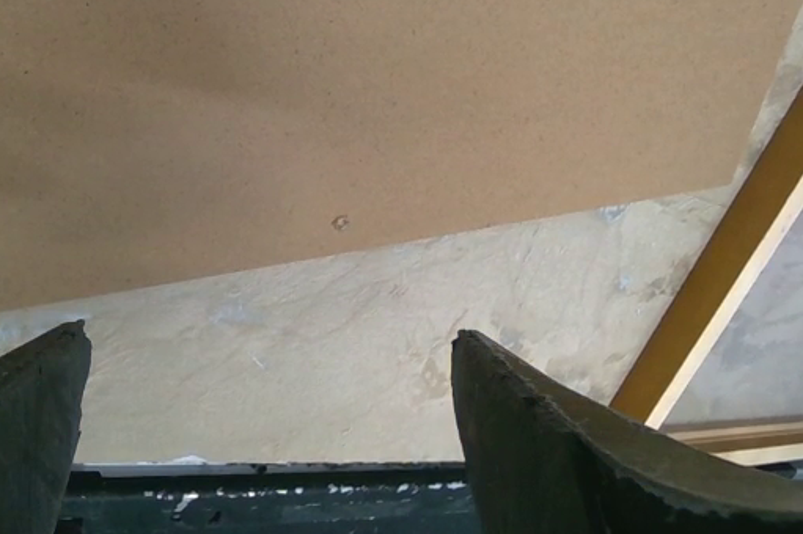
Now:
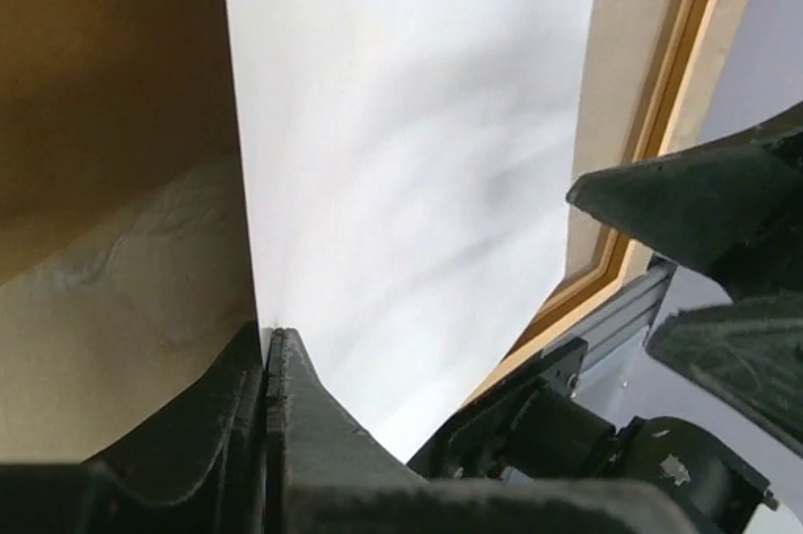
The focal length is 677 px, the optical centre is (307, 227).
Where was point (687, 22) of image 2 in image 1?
out of view
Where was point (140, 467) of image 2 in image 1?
on the gripper
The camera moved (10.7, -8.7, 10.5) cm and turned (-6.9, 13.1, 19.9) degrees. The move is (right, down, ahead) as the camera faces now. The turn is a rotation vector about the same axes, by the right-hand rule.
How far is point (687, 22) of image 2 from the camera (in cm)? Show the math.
Match in image 1: out of view, so can't triangulate
Depth by eye ≈ 42.8 cm
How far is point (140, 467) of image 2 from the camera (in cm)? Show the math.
Match in image 1: it moves with the camera, so can't triangulate
Depth by eye ≈ 7.3 cm
